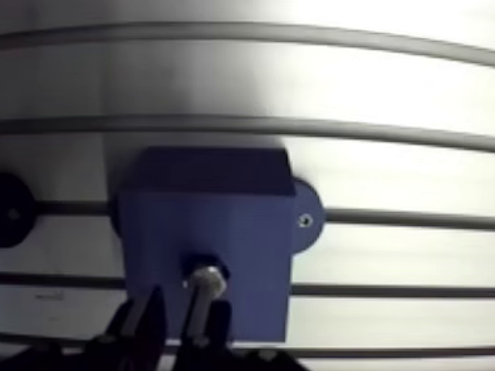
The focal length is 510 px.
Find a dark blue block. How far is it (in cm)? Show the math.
Position in the image: (205, 197)
Edges: (123, 242), (292, 245)
Apparent size = √((292 - 123)² + (245 - 242)²) = 169 px
Real size ≈ 7.3 cm
Distance from the camera = focal length · real size / apparent size = 510 · 7.3 / 169 = 22.0 cm
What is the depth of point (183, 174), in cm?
22.4
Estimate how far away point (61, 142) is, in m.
0.26
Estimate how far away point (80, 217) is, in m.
0.28
